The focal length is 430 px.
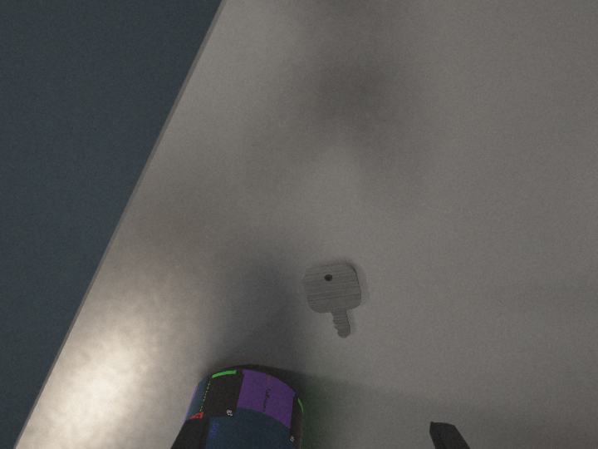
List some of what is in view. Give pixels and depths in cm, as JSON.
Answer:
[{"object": "key", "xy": [333, 293], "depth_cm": 20.8}]

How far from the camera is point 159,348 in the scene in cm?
24.1

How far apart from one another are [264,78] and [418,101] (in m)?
0.06

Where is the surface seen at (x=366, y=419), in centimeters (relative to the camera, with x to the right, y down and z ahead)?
(4.0, 11.7, 25.8)

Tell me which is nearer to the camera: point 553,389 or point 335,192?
point 335,192

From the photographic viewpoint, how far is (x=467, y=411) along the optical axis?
0.25 metres

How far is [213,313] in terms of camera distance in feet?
0.74

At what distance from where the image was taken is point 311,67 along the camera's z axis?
0.16 meters

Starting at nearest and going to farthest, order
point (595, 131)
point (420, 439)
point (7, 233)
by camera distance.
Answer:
point (595, 131), point (420, 439), point (7, 233)

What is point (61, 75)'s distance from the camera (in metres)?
1.00

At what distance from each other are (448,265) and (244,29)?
133 millimetres

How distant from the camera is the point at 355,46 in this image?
15.5 cm

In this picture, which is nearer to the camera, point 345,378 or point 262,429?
point 262,429

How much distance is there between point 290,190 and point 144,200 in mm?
66

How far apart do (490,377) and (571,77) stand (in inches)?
6.14

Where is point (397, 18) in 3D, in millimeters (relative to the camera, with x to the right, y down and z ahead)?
(34, -71, 149)

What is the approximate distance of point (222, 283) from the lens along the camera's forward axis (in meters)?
0.21

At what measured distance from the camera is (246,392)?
22.4 cm
